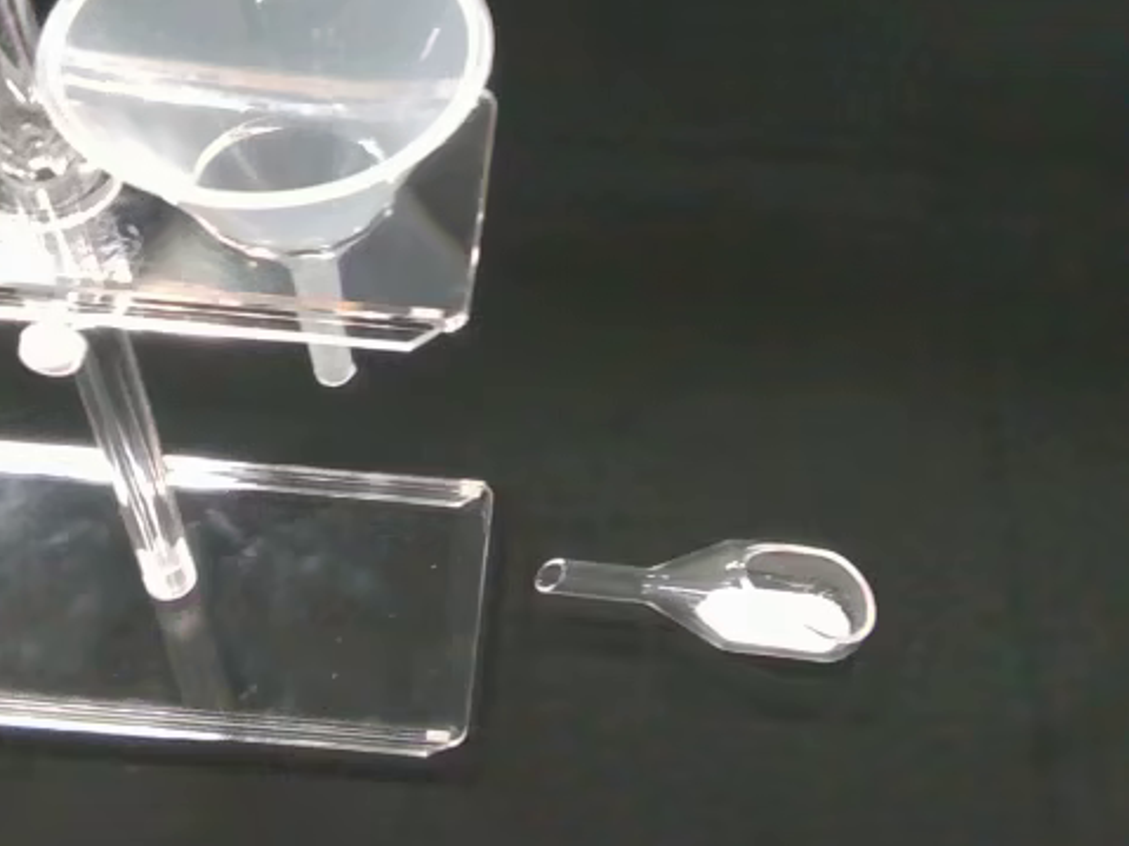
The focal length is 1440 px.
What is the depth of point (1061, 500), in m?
0.498
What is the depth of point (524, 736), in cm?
43.5
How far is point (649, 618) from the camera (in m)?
0.462
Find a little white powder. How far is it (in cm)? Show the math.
Position in the image: (745, 602)
Opposite edges: (695, 614), (848, 625)
Apparent size = sqrt((848 - 695)^2 + (625 - 614)^2) = 153 px
Real size: about 4.8 cm
Distance from the camera = focal length * real size / apparent size = 1440 * 4.8 / 153 = 45.2 cm
